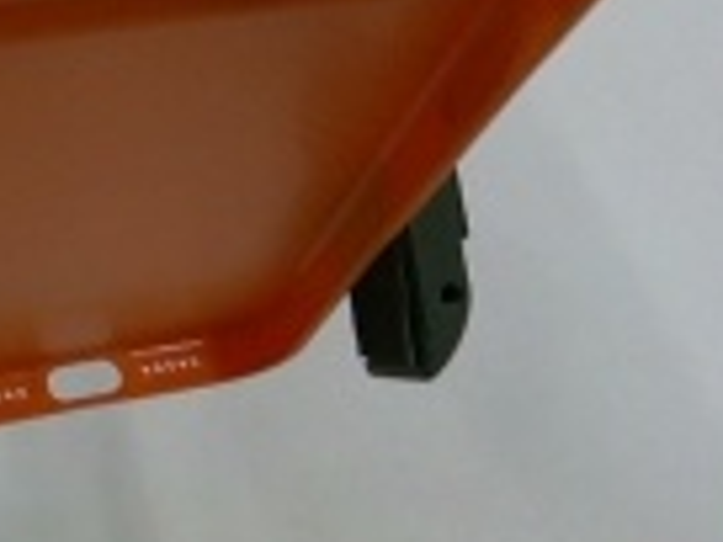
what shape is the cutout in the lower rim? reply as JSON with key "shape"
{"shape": "rounded slot"}

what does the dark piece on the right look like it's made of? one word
Plastic

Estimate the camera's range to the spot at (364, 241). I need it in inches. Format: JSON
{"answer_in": 6.3}

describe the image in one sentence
A blurry close-up of an orange, shallow case-like object with a cutout in its lower rim, with a dark gripper-like piece sticking out from behind it against a pale grey background.

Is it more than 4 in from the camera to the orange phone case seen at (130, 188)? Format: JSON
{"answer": true}

